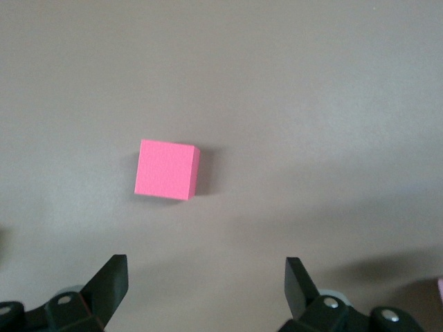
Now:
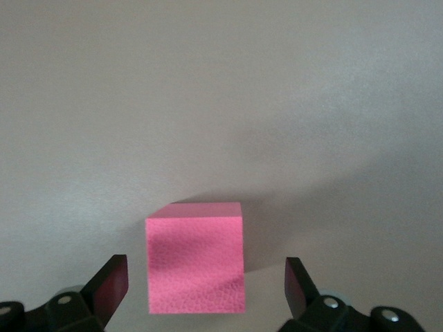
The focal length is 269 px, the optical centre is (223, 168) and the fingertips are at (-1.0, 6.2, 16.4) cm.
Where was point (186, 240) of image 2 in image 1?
[162, 155]
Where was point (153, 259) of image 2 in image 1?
[141, 162]
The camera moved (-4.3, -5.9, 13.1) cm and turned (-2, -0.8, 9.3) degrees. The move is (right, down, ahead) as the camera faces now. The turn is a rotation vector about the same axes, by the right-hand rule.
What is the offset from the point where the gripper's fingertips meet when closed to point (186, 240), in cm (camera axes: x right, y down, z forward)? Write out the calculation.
Same point in image 1: (162, 155)
Lens distortion: small
Without the rotation = (162, 155) rotated by (2, 0.8, -9.3) degrees = (164, 155)
Disparity in y = 155 - 240 = -85 px
Pixels from centre = 155 - 168 = -13 px
Depth = (focal length * move down - pixels from centre * move ahead) / disparity = (269 * (-5.9) - (-13) * 13.1) / (-85) = (-1587.1 - (-170.3)) / (-85) = -1416.8 / (-85) = 16.7 cm
Right of the camera = (x - centre x) * depth / focal length = (186 - 223) * 16.7 / 269 = -2.3 cm
Down from the camera = (y - centre y) * depth / focal length = (240 - 168) * 16.7 / 269 = 4.5 cm
From the fingertips = (right, down, depth) - fingertips = (-2.3, 4.5, 16.7) - (-1.0, 6.2, 16.4) = (-1.3, -1.7, 0.3) cm
Between the fingers? maybe
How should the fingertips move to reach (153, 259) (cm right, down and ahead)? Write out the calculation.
Same point in image 1: (141, 162)
Lens distortion: small
Without the rotation = (141, 162) rotated by (2, 0.8, -9.3) degrees = (144, 166)
Disparity in y = 166 - 259 = -93 px
Pixels from centre = 166 - 168 = -2 px
Depth = (focal length * move down - pixels from centre * move ahead) / disparity = (269 * (-5.9) - (-2) * 13.1) / (-93) = (-1587.1 - (-26.2)) / (-93) = -1560.9 / (-93) = 16.8 cm
Right of the camera = (x - centre x) * depth / focal length = (153 - 223) * 16.8 / 269 = -4.4 cm
Down from the camera = (y - centre y) * depth / focal length = (259 - 168) * 16.8 / 269 = 5.7 cm
From the fingertips = (right, down, depth) - fingertips = (-4.4, 5.7, 16.8) - (-1.0, 6.2, 16.4) = (-3.4, -0.5, 0.4) cm
Between the fingers? maybe
